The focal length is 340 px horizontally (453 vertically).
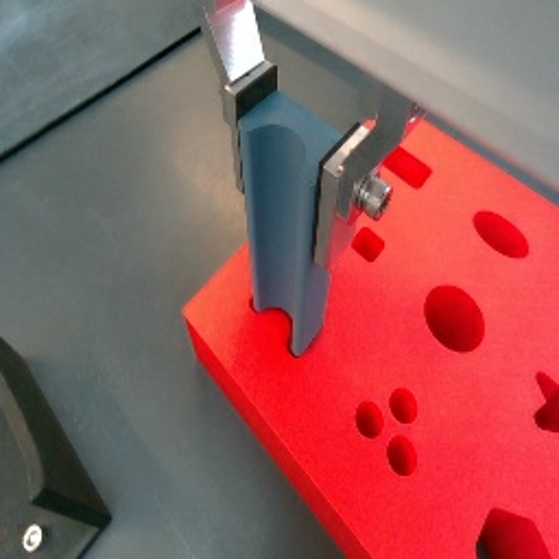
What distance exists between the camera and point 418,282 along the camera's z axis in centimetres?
21.4

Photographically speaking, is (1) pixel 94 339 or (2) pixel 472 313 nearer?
(2) pixel 472 313

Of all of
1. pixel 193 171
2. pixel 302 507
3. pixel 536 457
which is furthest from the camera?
pixel 193 171

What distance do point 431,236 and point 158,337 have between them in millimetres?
201

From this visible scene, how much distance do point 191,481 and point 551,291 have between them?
241 mm

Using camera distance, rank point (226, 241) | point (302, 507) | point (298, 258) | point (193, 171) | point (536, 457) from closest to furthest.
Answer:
1. point (298, 258)
2. point (536, 457)
3. point (302, 507)
4. point (226, 241)
5. point (193, 171)

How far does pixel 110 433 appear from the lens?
0.222 metres

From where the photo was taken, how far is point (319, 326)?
19.4 centimetres

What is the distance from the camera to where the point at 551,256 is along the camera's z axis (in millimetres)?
222

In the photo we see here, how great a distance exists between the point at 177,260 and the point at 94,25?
24.9 cm

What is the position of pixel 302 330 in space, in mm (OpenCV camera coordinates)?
(15, 20, 176)

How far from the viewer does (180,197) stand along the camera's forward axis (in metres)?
0.312

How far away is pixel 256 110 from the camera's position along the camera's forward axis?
0.134 meters

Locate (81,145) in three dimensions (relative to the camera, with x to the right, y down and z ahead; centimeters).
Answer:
(-19.5, -10.3, 34.5)

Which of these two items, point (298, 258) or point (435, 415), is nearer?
point (298, 258)

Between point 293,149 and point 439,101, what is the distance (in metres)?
0.070

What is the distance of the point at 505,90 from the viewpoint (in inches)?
2.32

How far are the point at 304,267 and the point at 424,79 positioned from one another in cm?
8.2

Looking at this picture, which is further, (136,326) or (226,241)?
(226,241)

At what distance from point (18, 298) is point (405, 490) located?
29.2cm

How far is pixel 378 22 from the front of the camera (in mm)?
72

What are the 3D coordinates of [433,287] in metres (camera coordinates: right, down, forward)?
(0.100, 0.004, 0.212)

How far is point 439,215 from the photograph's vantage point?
238mm
